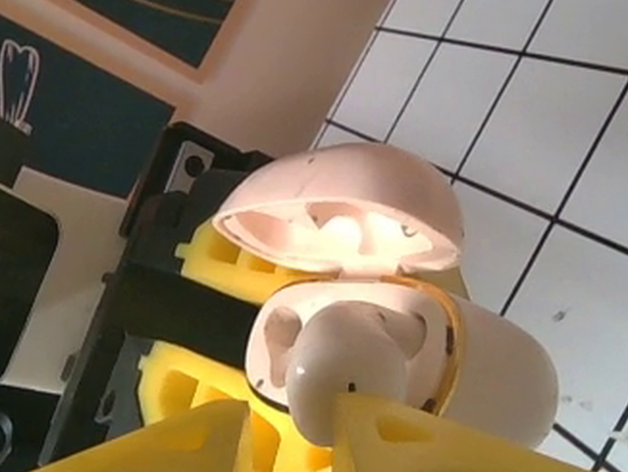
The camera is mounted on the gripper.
Query: which one is more distant point column 497, row 6 or point column 586, row 355
Reply in plain English.
Result: Point column 497, row 6 is more distant.
Query: Does point column 232, row 155 or point column 598, row 405 sit farther from the camera? Reply in plain English.
Result: Point column 598, row 405 is further away.
Query: If I'm looking through this camera, how far away is point column 270, row 216? Reply in plain English.
Result: Close to 12.9 centimetres.
Query: From point column 359, row 395, how far is point column 586, row 355? Reply in plain English.
Result: I'd say 36.1 centimetres.
